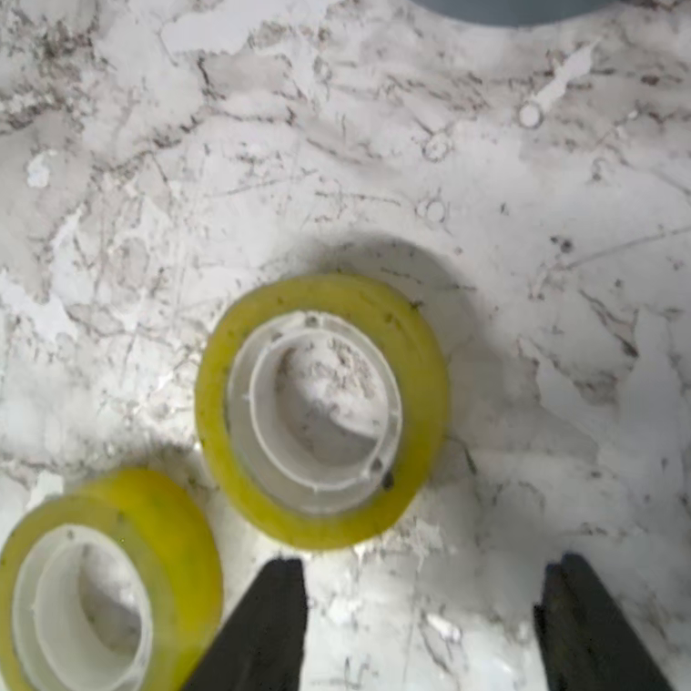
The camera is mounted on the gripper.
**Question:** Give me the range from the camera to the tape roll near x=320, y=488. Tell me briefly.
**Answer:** 12.3 cm.

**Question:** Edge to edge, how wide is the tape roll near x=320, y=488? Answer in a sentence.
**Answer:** It's about 5.0 cm across.

